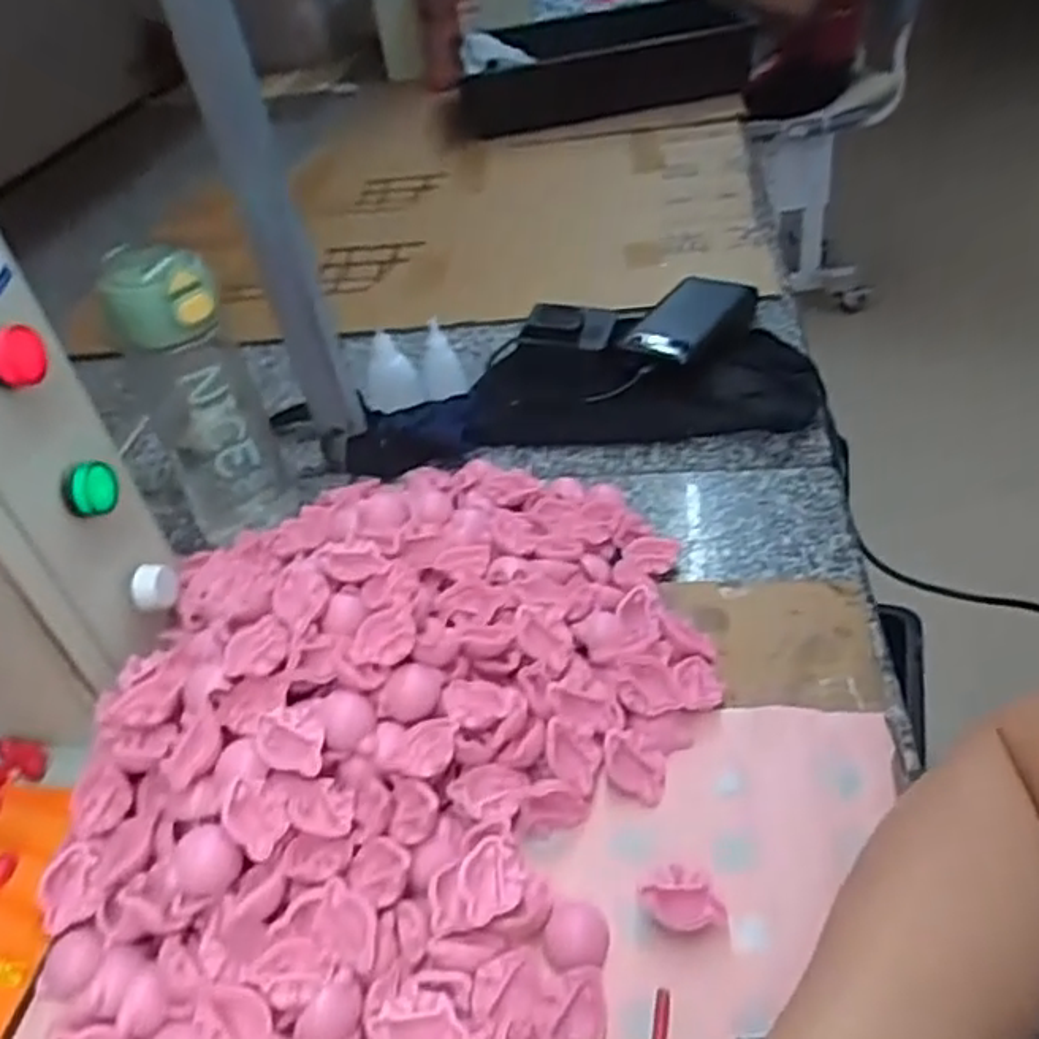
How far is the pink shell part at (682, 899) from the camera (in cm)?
38.9
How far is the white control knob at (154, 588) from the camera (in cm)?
50.6
